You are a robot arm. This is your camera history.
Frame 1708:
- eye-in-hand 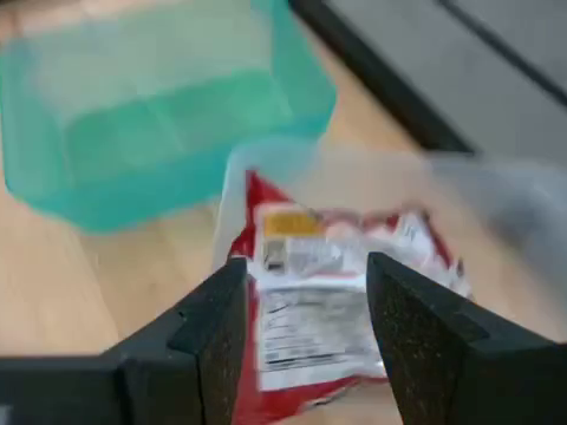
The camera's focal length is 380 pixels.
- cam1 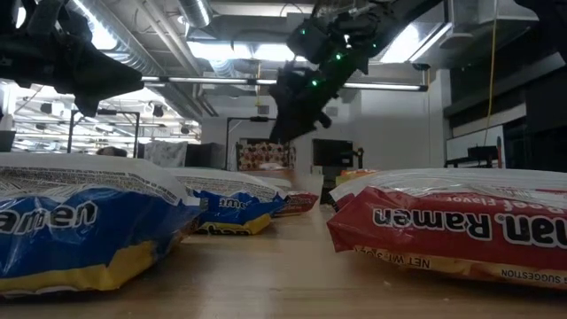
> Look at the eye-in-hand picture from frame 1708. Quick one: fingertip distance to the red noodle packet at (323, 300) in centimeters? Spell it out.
six centimetres
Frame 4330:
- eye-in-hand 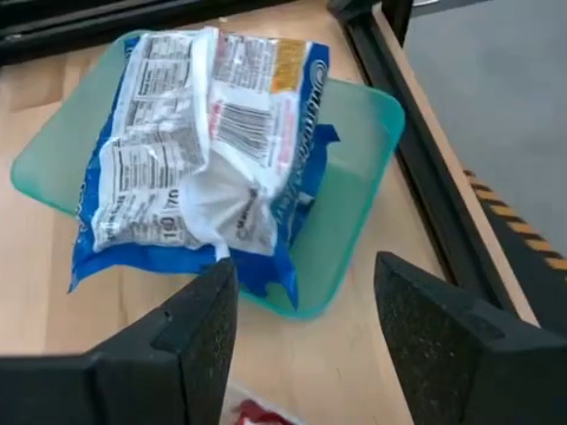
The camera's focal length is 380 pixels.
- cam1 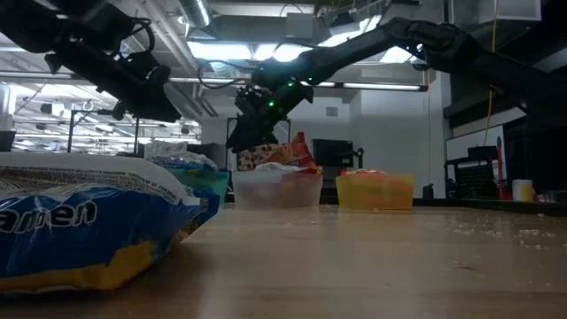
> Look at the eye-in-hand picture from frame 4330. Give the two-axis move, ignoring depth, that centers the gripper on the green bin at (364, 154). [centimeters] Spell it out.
right: five centimetres / up: zero centimetres
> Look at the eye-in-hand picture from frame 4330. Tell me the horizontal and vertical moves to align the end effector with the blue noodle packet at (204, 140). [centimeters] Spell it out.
left: four centimetres / up: three centimetres
